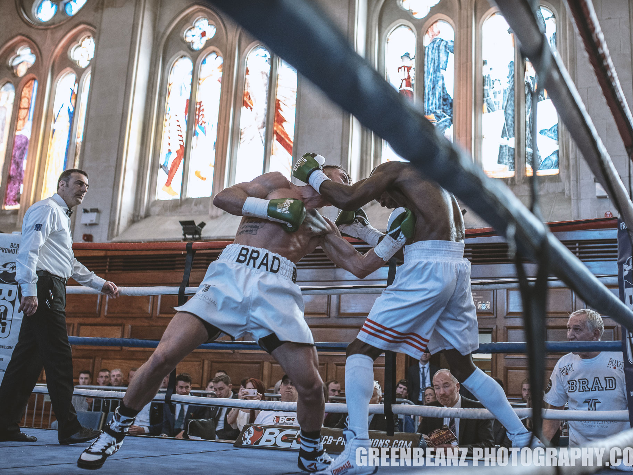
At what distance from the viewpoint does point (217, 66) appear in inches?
383

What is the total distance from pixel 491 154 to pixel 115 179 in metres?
5.58

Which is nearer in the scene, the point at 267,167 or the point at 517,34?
the point at 517,34

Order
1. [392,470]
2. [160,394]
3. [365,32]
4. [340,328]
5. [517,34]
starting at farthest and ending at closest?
[365,32] > [340,328] > [160,394] > [392,470] > [517,34]

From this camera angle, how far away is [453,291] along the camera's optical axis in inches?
81.3

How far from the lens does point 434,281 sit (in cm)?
203

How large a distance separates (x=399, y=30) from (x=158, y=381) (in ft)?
26.0

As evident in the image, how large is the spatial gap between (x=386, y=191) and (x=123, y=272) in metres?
6.84

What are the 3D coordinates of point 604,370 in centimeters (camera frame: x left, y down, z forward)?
(-142, 66, 292)

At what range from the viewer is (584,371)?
2.98 meters

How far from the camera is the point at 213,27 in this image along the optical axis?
9.88m

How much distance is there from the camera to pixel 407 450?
232 cm

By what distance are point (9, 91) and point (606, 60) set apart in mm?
11497

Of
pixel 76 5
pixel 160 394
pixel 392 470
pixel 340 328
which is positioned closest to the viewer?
pixel 392 470

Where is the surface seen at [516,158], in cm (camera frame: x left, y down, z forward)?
(-262, -104, 772)

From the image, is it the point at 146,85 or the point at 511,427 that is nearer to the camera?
the point at 511,427

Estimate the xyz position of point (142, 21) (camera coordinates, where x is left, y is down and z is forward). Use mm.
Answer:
(2850, -3533, 9644)

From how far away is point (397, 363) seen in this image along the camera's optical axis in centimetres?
692

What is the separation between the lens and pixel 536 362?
2.10 ft

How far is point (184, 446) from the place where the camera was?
257cm

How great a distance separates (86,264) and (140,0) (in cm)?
448

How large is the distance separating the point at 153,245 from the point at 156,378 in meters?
1.14
